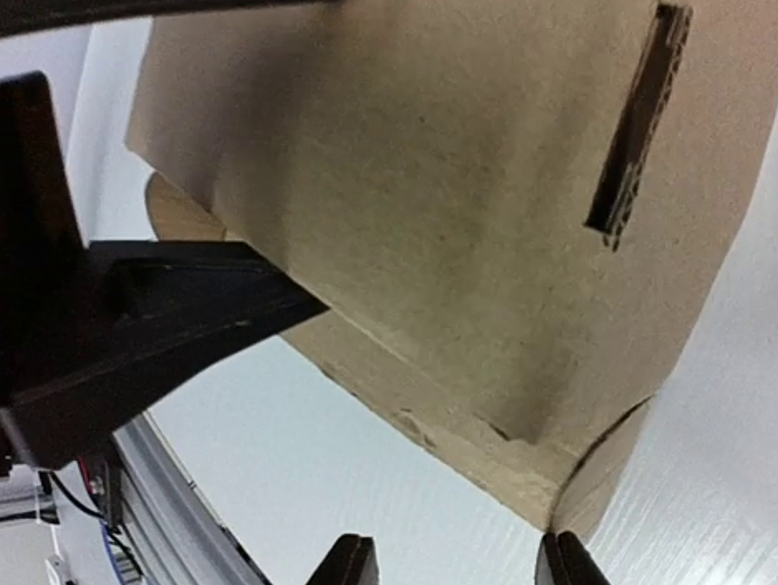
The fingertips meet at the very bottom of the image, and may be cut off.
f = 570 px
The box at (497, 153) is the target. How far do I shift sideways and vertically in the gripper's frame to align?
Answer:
0.005 m right, 0.069 m up.
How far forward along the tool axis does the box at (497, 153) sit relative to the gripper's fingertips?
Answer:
0.012 m.
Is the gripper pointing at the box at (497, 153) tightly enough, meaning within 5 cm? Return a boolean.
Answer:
False
